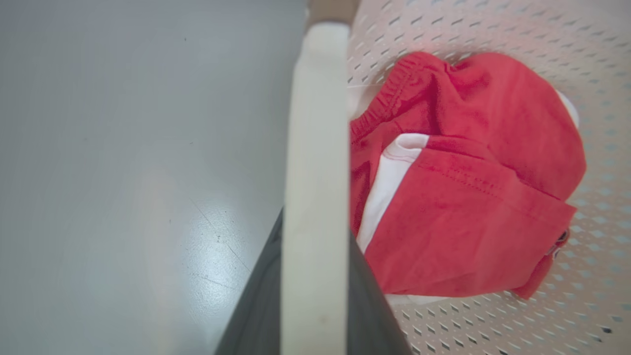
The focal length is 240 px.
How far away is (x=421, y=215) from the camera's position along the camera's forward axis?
14.9 centimetres

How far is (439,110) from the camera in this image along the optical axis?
0.149 meters

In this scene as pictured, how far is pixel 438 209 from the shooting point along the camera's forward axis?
0.149 meters

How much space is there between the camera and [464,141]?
147 mm

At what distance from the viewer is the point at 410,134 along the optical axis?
0.482 ft

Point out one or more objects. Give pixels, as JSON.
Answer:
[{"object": "white handle", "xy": [315, 148]}]

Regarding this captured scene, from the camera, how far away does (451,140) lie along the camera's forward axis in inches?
5.75

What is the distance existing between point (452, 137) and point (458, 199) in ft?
0.128

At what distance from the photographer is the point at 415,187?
147 mm

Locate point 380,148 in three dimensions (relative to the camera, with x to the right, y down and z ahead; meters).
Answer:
(0.042, -0.015, 0.150)

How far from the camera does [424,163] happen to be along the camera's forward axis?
145 mm

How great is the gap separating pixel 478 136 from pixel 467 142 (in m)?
0.011

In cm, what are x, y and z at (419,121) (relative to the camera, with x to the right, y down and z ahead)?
(6.9, -3.3, 15.5)
